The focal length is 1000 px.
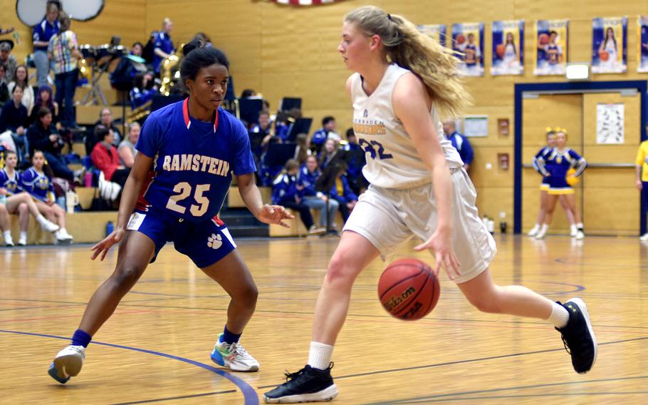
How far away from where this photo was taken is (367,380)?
4488 mm

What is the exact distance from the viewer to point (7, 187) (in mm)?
14672

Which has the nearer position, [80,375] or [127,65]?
[80,375]

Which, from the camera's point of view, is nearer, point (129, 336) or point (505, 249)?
point (129, 336)

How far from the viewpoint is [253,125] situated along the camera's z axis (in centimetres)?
1911

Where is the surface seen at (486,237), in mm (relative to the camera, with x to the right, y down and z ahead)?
(699, 148, 4289)

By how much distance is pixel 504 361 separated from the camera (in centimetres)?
495

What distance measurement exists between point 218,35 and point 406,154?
18.9 m

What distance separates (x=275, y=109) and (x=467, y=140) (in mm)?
4459

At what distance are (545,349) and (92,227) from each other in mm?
11447

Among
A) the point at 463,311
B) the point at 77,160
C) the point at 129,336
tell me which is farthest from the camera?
the point at 77,160

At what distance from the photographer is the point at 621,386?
14.0 feet

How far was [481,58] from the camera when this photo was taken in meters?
20.3

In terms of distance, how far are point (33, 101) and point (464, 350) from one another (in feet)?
41.8

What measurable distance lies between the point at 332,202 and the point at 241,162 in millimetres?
13510

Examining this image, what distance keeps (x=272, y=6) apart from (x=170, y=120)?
17.7 m

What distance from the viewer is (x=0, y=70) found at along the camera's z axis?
16.6 meters

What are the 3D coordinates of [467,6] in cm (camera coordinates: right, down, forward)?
(293, -401, 2042)

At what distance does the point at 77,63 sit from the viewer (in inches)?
696

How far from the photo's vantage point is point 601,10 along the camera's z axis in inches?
765

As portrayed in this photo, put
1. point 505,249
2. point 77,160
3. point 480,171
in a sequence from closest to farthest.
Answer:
1. point 505,249
2. point 77,160
3. point 480,171

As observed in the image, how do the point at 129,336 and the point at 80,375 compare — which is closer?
the point at 80,375

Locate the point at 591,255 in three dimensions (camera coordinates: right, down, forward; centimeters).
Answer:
(357, 71, 1333)
